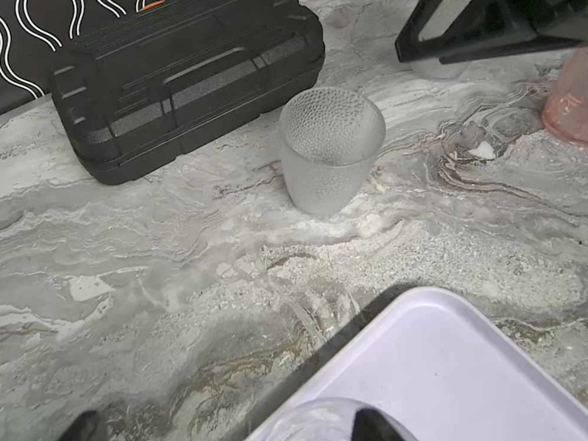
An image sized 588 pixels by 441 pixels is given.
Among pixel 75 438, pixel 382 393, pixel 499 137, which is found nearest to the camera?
pixel 75 438

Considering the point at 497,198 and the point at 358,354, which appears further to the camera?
the point at 497,198

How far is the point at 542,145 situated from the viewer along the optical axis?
38.5cm

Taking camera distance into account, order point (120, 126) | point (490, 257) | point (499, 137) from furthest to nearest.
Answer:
point (499, 137)
point (490, 257)
point (120, 126)

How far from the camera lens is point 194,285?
11.81 inches

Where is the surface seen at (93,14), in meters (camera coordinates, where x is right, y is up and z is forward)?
(-0.226, 0.218, 0.411)

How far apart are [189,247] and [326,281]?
0.364 feet

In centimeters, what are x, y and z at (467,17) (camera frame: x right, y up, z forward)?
(9.9, 11.2, 24.8)

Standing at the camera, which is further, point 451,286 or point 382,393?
point 451,286

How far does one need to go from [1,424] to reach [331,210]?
10.72 inches

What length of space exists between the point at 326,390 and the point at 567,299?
182 millimetres

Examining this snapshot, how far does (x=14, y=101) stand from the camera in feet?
1.344

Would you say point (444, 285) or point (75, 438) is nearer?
point (75, 438)

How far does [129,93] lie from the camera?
30.6cm

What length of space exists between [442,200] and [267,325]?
0.577 ft

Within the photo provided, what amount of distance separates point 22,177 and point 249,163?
214 millimetres

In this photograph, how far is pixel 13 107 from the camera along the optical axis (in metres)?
0.413

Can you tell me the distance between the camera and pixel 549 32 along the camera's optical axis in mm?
220

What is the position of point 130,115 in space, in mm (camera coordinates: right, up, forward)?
(-130, 78, 297)

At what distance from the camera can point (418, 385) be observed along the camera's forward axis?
275 mm

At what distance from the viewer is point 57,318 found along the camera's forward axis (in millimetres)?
278

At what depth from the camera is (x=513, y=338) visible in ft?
0.977

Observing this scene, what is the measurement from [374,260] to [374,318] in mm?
50
